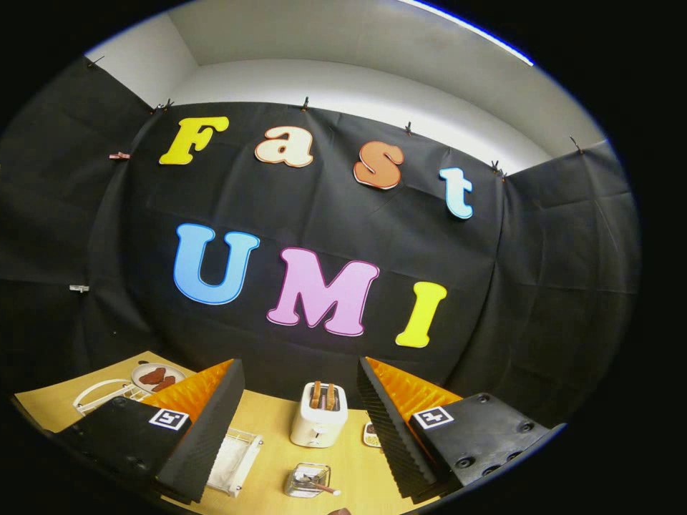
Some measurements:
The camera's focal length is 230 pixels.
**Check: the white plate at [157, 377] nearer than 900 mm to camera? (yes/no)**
yes

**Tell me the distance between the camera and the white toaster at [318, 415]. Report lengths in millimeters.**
431 mm

